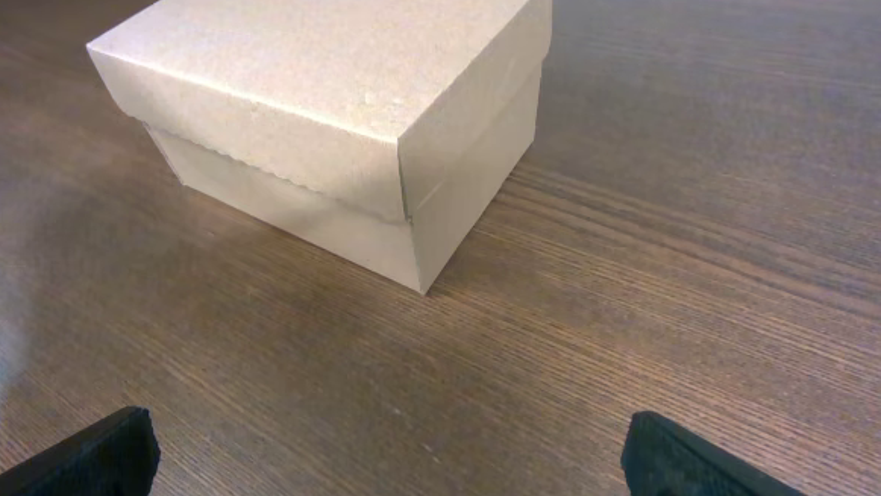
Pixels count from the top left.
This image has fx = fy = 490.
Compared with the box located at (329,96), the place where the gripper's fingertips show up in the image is lower.
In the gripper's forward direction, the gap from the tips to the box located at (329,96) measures 13 cm.
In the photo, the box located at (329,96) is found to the left of the gripper.
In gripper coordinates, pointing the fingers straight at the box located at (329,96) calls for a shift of 2 cm left and 5 cm up.
